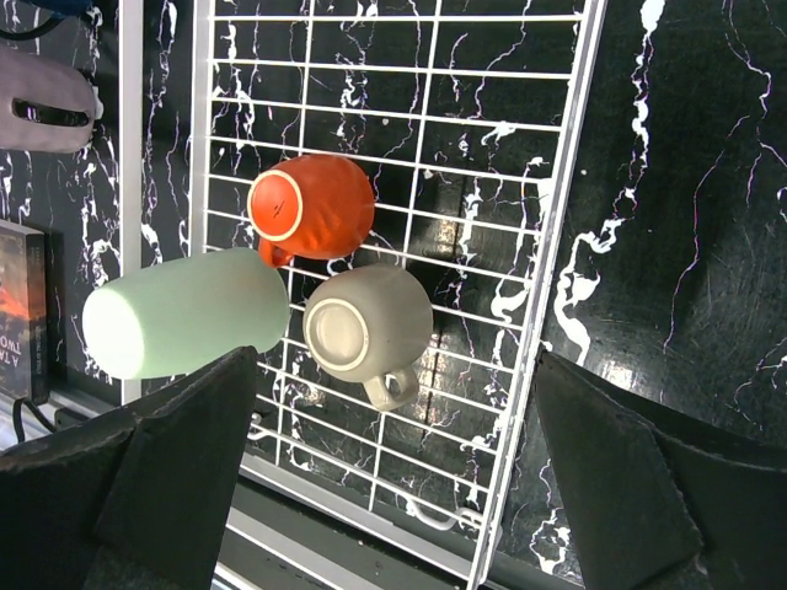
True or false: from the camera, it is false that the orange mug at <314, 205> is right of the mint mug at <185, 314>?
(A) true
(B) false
B
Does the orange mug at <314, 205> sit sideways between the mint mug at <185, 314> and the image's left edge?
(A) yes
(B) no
B
